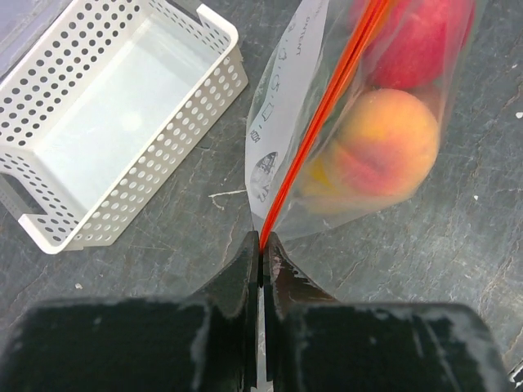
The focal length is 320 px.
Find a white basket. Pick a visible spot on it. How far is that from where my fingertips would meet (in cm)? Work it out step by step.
Where the fingertips would meet: pixel (261, 236), depth ≈ 14.9 cm
White basket: pixel (124, 83), depth ≈ 42.8 cm
Forward = object depth - fingertip depth = 42.8 - 14.9 = 27.9 cm
Right of the fingertips ≈ -18.9 cm
Down from the fingertips ≈ -17.0 cm
Distance = √(forward² + right² + down²) = √(27.9² + (-18.9)² + (-17.0)²) = 37.7 cm
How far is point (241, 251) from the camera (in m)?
0.11
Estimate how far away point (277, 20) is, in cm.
40.2
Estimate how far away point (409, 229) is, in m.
0.33
